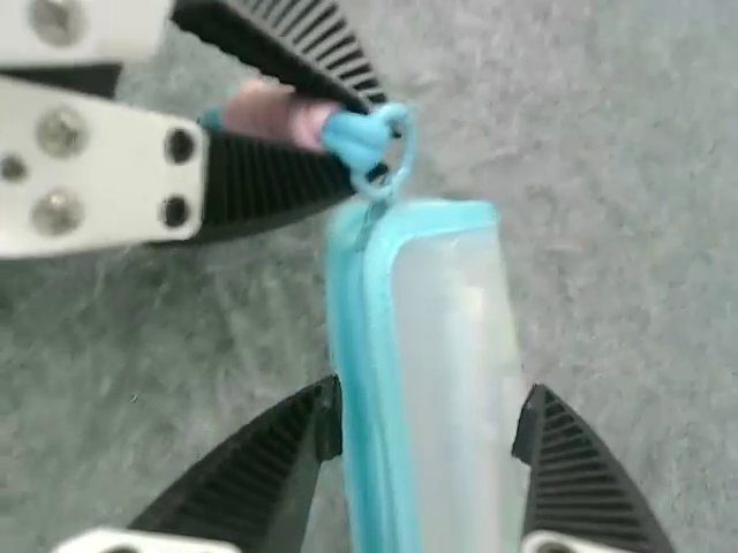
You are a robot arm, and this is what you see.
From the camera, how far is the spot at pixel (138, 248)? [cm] 19.6
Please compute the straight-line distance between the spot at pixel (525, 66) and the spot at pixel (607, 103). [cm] 5.9
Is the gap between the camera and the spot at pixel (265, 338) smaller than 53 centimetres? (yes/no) Yes.
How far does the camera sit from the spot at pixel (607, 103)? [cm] 29.3
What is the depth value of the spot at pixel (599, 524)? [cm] 7.7
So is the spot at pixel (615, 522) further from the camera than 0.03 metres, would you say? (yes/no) Yes.
